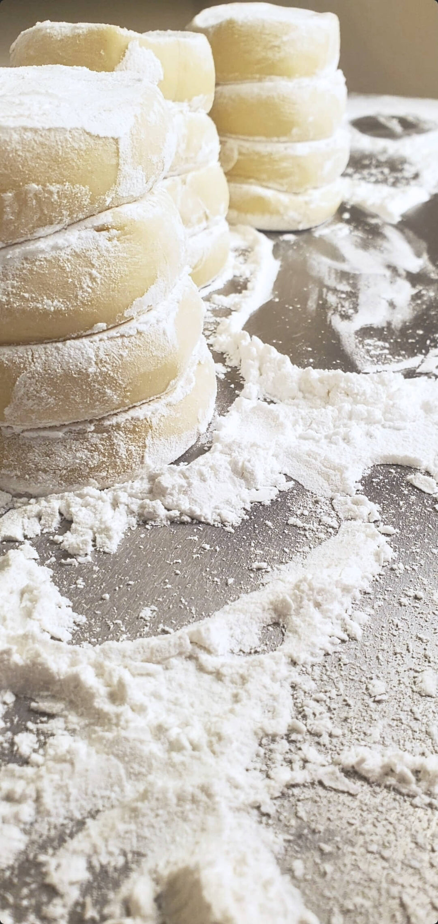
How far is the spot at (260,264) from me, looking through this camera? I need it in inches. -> About 19.5 inches.
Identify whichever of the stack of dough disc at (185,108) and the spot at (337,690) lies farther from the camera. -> The stack of dough disc at (185,108).
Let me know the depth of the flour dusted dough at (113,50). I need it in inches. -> About 14.9 inches.
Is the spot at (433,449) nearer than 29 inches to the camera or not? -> Yes.
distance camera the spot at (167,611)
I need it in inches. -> About 11.7 inches.
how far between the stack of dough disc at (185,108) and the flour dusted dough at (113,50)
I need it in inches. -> About 2.2 inches.
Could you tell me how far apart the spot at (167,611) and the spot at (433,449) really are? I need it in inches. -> About 4.8 inches.
